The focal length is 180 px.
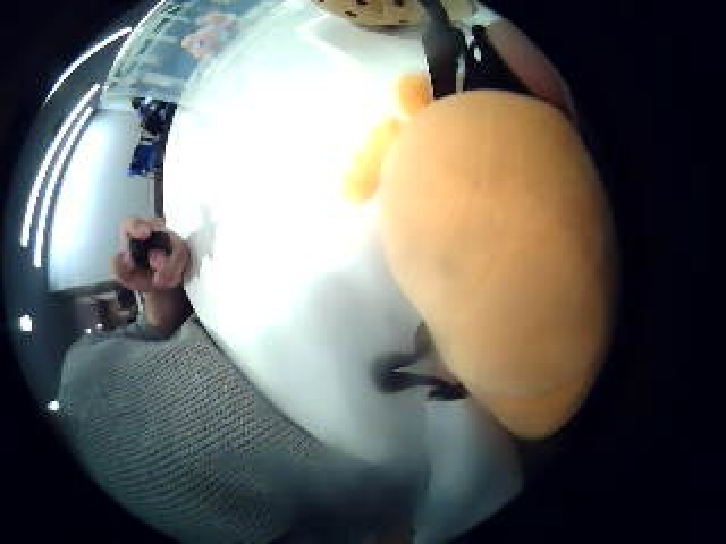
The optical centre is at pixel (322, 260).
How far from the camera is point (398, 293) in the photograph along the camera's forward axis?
0.276ft

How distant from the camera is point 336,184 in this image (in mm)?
93

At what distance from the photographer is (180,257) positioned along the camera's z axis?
17.6 cm

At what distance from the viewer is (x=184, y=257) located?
18.5 centimetres
